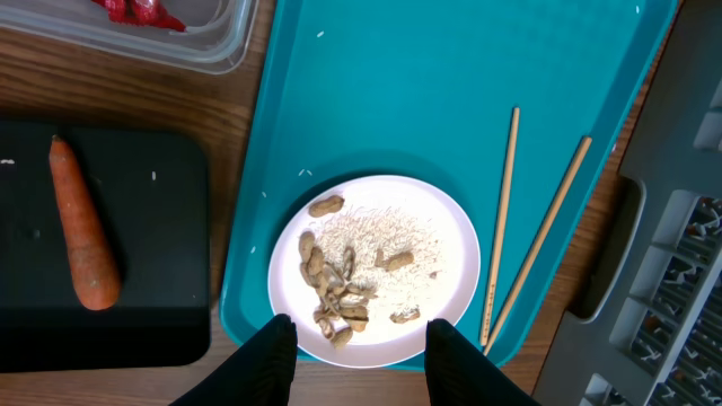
Report the 3D vector pointing from the gripper's fingertips to the carrot. Axes: x right, y down, z forward. Units: mm. -> (-193, 14, 167)
